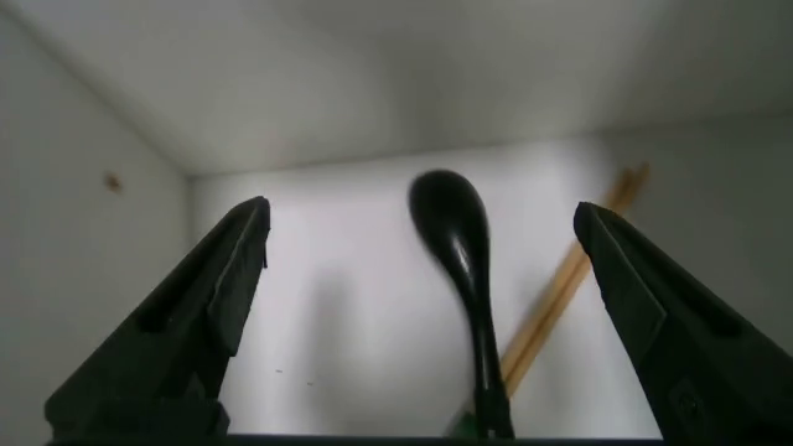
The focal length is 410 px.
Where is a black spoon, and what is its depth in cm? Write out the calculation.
Pixel: (447, 208)
Edges: (435, 171), (510, 418)
Size in the image = √((510 - 435)² + (418 - 171)²) = 258 px
Real size ≈ 12.2 cm
Depth = focal length · real size / size in the image = 410 · 12.2 / 258 = 19.4 cm
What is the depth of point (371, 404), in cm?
19.3
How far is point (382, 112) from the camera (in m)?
0.17
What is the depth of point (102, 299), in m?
0.14
